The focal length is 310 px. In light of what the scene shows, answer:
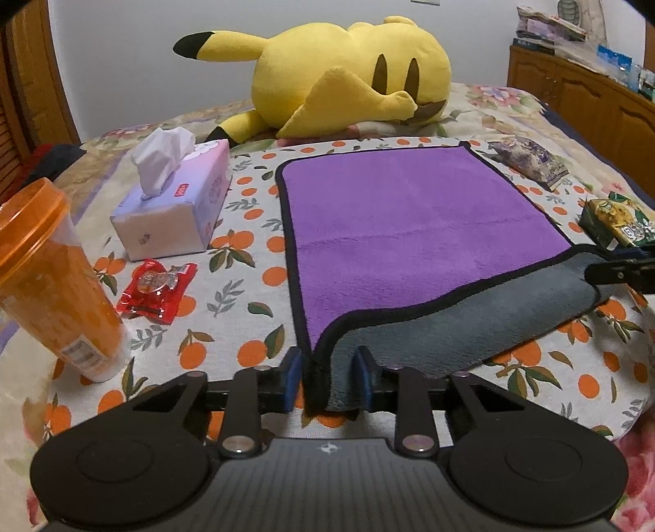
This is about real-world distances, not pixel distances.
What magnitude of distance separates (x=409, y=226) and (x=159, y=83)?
1.566 m

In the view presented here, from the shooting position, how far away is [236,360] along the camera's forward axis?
18.3 cm

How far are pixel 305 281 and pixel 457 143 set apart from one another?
37.5 cm

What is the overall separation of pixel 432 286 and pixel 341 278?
0.067 meters

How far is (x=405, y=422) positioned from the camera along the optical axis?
6.8cm

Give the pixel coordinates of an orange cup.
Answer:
[53,282]

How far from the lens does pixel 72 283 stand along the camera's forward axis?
12.8 cm

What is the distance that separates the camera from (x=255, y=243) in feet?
0.859

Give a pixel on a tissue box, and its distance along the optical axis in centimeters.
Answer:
(176,205), 22.2 centimeters

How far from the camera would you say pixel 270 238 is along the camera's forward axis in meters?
0.265

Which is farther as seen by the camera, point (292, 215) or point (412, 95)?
point (412, 95)

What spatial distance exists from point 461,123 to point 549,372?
1.886 ft

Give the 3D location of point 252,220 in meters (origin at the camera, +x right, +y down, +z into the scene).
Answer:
(-0.076, -0.062, 0.287)

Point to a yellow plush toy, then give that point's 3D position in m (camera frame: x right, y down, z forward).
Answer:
[348, 78], at (0.025, -0.290, 0.360)

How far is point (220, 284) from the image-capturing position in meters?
0.230

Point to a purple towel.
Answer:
[409,229]

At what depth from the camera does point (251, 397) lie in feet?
0.261

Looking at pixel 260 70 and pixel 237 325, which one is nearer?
pixel 237 325

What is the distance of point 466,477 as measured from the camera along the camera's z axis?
46 mm

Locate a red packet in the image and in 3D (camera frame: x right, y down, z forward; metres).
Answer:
(158, 291), at (-0.135, 0.006, 0.211)

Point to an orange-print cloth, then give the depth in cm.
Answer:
[246, 246], 25.9 cm

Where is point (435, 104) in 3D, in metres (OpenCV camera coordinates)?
(0.192, -0.330, 0.466)

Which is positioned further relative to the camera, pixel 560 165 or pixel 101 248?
pixel 560 165
